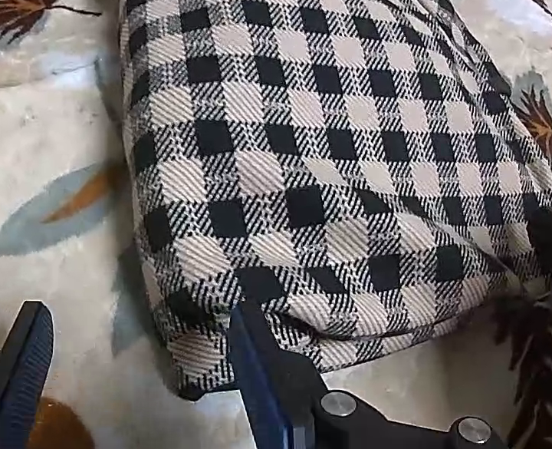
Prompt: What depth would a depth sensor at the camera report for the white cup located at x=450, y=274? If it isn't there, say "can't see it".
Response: can't see it

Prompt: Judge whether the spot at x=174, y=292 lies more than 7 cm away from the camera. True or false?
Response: True.

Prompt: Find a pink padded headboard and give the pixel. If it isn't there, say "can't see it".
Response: can't see it

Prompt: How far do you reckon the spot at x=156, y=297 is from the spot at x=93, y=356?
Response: Best guess: 3.4 cm.

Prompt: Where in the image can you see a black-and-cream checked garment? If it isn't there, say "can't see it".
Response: x=300, y=106

